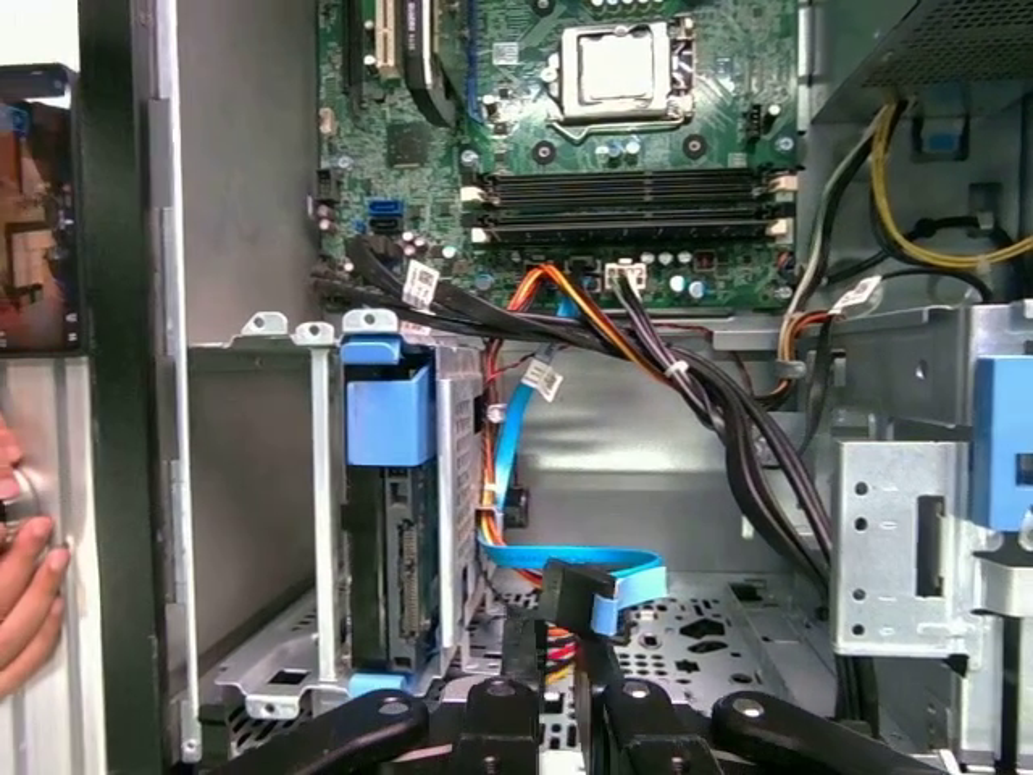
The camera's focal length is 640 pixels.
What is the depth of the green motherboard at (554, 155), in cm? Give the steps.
Actual span ≈ 24.0 cm
Opposite edges: (322, 155), (794, 155)
Span in pixels = 794 - 322 = 472 px
Depth = focal length · actual span / span in pixels = 640 · 24.0 / 472 = 32.5 cm
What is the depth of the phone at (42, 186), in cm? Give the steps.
Actual span ≈ 16.3 cm
Opposite edges: (42, 65), (42, 354)
Span in pixels = 354 - 65 = 289 px
Depth = focal length · actual span / span in pixels = 640 · 16.3 / 289 = 36.1 cm
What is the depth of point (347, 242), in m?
0.295
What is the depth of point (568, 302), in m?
0.286
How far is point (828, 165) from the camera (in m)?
0.317
